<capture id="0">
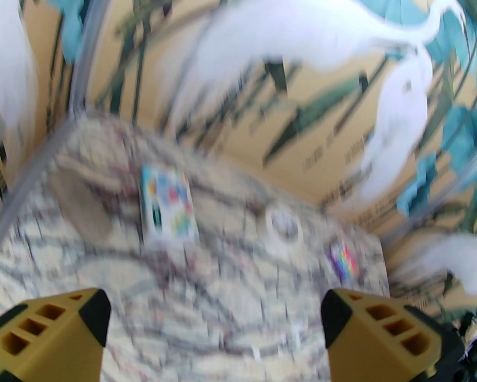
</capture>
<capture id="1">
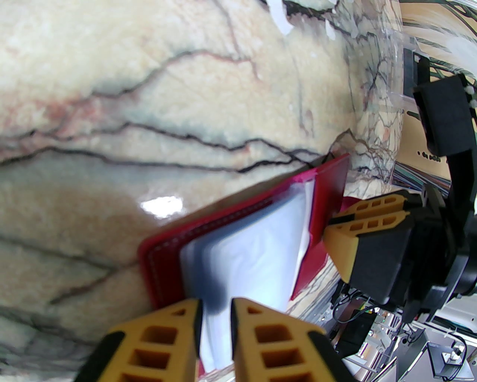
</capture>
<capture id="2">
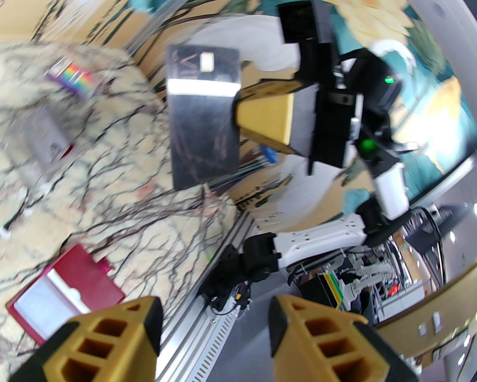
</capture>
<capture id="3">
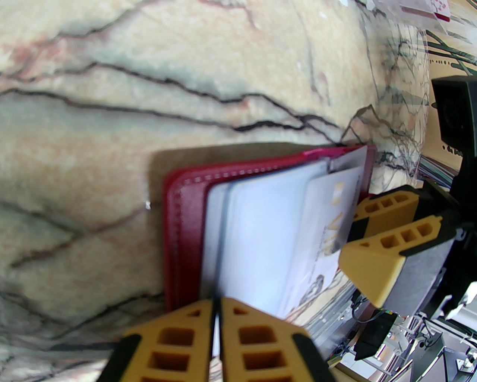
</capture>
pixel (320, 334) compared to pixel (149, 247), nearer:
pixel (149, 247)
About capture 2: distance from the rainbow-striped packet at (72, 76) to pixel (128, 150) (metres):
0.23
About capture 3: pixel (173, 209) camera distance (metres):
0.07
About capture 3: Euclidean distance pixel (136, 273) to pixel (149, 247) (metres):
0.01
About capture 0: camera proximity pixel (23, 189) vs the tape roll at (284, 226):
pixel (23, 189)
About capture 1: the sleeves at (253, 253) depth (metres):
0.09
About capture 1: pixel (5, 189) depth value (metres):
0.04
